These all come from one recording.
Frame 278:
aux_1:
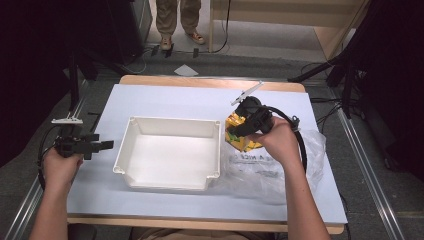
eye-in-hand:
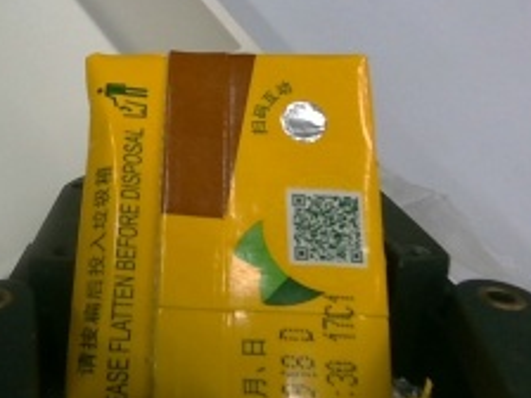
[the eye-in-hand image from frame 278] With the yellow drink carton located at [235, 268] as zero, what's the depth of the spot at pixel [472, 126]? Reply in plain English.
21.5 cm more distance.

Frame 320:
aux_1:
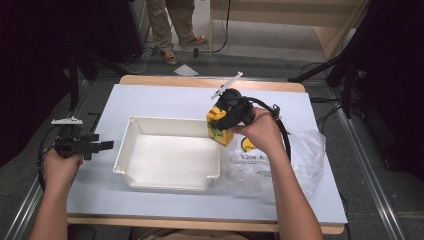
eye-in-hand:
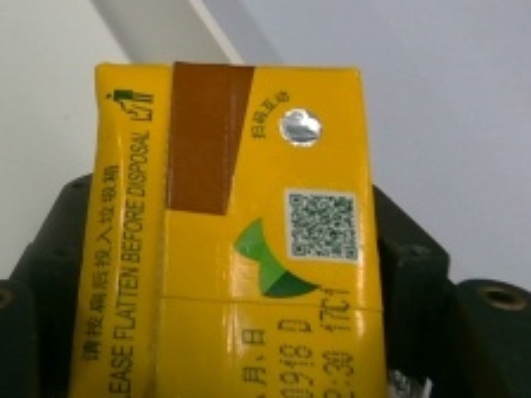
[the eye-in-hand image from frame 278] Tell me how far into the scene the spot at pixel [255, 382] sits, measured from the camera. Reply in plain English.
Looks like 7.0 cm.

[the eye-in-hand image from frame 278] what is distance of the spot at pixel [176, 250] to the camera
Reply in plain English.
7.4 cm.

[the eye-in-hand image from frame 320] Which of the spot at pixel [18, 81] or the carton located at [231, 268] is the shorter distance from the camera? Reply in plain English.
Pretty sure it's the carton located at [231, 268].

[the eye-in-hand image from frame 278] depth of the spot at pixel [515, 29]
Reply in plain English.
Approximately 30.8 cm.

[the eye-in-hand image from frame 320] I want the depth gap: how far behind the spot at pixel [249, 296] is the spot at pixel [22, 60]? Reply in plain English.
19.5 cm.

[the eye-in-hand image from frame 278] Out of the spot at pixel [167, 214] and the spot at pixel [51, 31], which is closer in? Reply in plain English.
The spot at pixel [167, 214] is closest.

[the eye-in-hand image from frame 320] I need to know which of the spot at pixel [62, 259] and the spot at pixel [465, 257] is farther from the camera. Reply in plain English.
The spot at pixel [465, 257] is deeper.

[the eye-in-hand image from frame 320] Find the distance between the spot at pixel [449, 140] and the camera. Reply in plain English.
The camera is 30.3 cm from the spot at pixel [449, 140].

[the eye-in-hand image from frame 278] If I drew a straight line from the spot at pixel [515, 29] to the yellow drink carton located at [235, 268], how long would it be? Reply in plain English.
About 29.2 cm apart.

